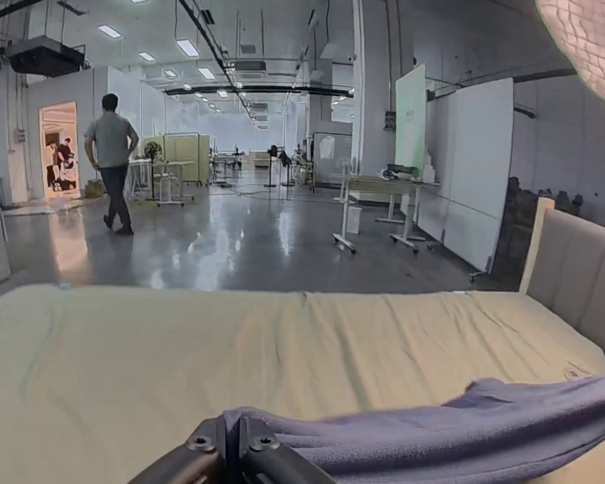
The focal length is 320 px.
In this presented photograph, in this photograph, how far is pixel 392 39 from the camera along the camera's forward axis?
5.220m

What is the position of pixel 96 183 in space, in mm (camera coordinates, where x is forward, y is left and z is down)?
(5611, 4088, -1312)

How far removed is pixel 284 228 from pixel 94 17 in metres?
5.934

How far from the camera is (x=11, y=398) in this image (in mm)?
407

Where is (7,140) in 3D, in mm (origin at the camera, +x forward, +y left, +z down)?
(4515, 5775, -2345)

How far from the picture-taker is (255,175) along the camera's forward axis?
6788 millimetres

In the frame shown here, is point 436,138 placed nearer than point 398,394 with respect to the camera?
No

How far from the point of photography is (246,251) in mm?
3113

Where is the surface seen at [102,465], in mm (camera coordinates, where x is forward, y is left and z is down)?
(344, 288, 340)

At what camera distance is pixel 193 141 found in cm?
626.9

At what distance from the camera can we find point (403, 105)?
4.174m

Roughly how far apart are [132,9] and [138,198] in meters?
4.010

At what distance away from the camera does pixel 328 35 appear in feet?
19.954

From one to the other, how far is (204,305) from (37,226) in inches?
179.66

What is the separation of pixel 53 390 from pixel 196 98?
7.188 m

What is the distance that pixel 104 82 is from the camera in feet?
17.332

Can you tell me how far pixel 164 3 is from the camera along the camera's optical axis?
4966 millimetres

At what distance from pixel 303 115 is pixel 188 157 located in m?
2.595

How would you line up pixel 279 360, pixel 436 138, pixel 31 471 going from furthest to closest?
pixel 436 138 > pixel 279 360 > pixel 31 471

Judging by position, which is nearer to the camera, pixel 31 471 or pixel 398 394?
pixel 31 471

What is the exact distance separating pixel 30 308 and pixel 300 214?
4.269 m

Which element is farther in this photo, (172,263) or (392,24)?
(392,24)

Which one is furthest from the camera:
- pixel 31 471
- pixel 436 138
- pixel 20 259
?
pixel 436 138
